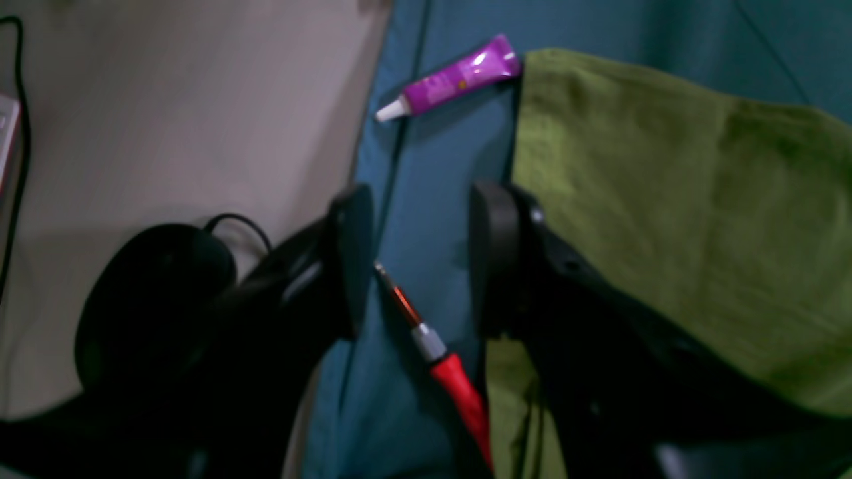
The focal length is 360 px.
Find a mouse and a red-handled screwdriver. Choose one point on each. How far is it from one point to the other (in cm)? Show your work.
Mouse: at (170, 270), depth: about 18.6 cm
Red-handled screwdriver: at (444, 363), depth: about 18.5 cm
Offset across the image: about 15.0 cm
Depth offset = 18.6 - 18.5 = 0.1 cm
Straight-line distance = sqrt(offset across the image^2 + depth offset^2) = sqrt(15.0^2 + 0.1^2) = 15.0 cm
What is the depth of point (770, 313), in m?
0.182
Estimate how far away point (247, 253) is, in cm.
20.7
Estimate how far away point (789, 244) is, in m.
0.185
